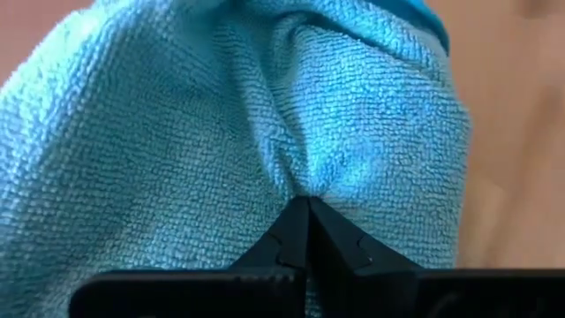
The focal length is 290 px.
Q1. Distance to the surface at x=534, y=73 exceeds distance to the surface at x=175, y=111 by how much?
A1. Around 29 mm, I think.

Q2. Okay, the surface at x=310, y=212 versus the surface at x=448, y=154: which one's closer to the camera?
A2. That's the surface at x=310, y=212.

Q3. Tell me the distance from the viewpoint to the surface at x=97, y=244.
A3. Looks like 103 mm.

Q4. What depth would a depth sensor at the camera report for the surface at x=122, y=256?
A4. 102 mm, roughly.

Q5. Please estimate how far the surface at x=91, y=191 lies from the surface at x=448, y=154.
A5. Approximately 136 mm.

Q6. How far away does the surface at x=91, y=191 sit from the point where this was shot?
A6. It's roughly 101 mm from the lens.

